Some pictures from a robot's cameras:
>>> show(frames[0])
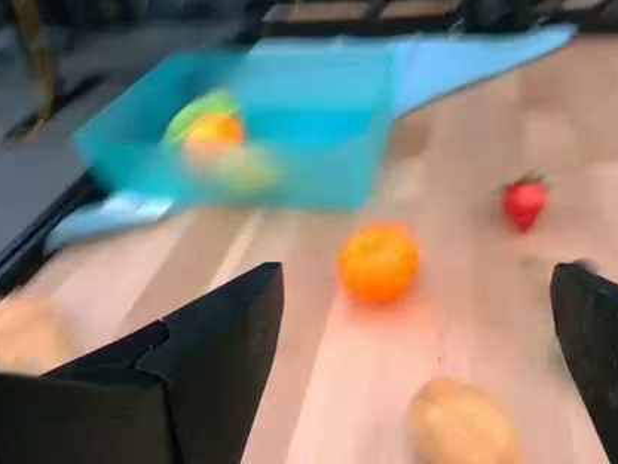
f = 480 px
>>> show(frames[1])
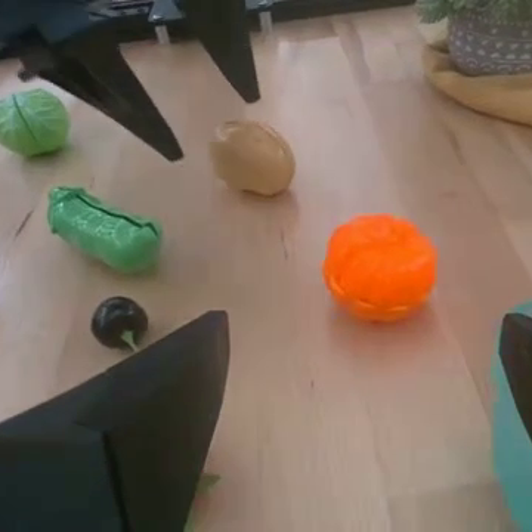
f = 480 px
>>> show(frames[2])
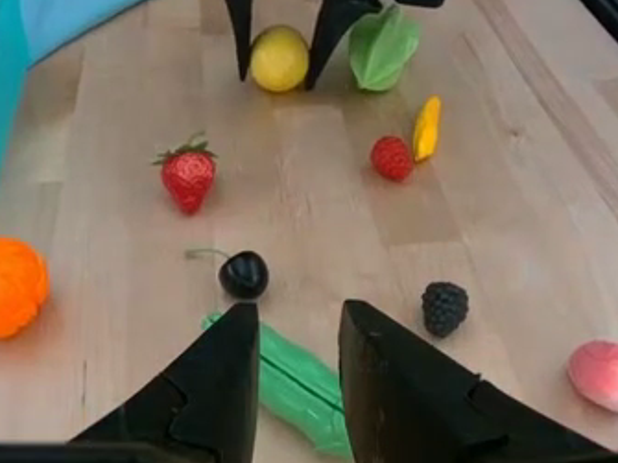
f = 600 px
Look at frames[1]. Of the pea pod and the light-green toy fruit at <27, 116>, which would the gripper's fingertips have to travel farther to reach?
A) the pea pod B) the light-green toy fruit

B

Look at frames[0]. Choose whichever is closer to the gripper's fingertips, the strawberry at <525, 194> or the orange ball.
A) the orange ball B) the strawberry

A

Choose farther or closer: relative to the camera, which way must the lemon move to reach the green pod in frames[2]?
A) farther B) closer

B

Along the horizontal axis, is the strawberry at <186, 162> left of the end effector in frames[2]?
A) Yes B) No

A

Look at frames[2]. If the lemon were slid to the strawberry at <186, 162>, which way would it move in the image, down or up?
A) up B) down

B

